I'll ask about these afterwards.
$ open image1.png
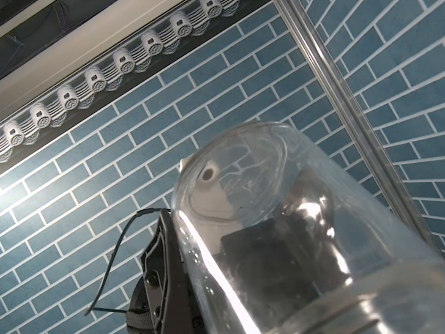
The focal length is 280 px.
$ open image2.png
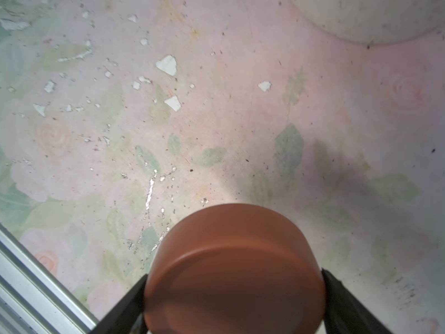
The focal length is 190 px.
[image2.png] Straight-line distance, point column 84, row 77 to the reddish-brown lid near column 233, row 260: 23.8 cm.
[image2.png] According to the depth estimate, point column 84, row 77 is 20.9 cm from the camera.
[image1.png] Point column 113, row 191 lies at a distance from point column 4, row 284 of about 37.4 cm.
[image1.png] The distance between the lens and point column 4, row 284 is 67.1 cm.
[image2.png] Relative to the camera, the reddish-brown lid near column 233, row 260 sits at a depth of 6.7 cm.
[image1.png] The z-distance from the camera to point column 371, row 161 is 69.2 cm.
